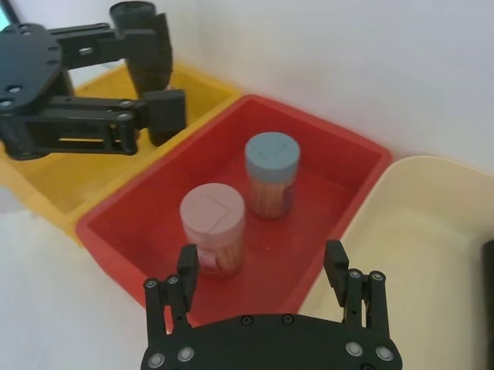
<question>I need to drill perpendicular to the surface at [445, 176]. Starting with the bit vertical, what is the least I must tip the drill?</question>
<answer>about 82 deg</answer>
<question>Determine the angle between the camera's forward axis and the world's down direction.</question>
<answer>about 40 deg</answer>
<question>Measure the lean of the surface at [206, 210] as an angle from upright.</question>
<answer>about 88 deg</answer>
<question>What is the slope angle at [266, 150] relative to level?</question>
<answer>about 1 deg</answer>
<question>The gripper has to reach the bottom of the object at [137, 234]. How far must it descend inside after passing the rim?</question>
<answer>about 0.070 m</answer>
